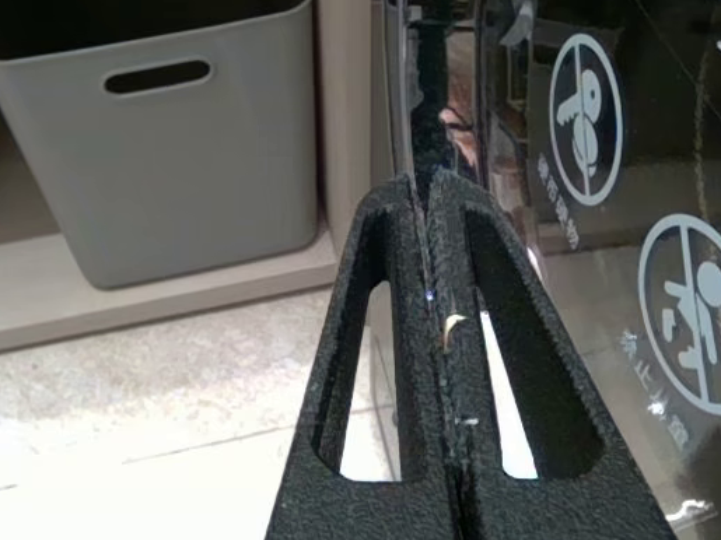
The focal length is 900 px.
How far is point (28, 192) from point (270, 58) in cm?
39.1

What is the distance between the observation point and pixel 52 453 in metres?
0.82

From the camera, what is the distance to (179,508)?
79.1 centimetres

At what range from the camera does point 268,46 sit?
0.69 metres

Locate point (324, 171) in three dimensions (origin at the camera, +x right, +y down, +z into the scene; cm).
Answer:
(-3.4, -9.3, 84.2)

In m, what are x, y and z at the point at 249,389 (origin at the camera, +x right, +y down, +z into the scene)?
(-0.104, 0.111, 0.862)

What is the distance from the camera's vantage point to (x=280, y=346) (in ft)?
2.92

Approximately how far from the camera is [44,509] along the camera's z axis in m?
0.79

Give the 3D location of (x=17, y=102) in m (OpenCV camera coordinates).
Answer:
(-0.256, -0.126, 0.674)

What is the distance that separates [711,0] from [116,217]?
66.1cm

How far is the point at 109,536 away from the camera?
779mm

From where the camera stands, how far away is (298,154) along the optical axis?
79.0 centimetres

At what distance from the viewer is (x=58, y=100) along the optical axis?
67.6cm

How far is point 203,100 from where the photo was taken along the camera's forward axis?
2.332ft
